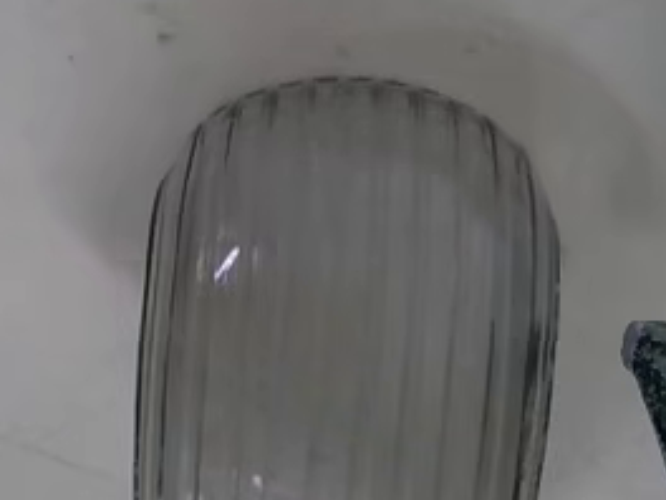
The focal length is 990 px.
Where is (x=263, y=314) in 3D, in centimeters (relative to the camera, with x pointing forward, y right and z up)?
(9.5, -0.7, -0.6)

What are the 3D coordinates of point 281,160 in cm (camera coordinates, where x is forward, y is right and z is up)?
(9.9, -0.5, 0.9)

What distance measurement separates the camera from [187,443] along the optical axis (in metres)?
0.10

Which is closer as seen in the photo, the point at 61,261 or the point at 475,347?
the point at 475,347

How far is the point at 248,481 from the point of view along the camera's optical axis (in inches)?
3.77

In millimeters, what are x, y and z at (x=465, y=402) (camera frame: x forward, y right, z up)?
(97, 13, -15)

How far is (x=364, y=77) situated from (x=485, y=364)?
0.04m

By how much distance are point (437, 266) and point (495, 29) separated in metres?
0.04

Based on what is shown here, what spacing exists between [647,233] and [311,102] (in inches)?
1.85

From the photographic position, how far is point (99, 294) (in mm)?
127

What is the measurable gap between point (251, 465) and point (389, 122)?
3.7 cm

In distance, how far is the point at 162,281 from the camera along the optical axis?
0.10 meters

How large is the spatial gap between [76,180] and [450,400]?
0.06 m

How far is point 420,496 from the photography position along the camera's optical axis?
0.316ft

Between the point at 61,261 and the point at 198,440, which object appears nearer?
the point at 198,440

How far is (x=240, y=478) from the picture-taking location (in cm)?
9.6

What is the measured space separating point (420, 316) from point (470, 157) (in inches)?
0.68

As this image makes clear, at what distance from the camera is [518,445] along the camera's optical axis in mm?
101

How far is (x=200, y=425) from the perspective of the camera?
0.315 feet

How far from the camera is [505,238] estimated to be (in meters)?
0.10

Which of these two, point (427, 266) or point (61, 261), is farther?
point (61, 261)
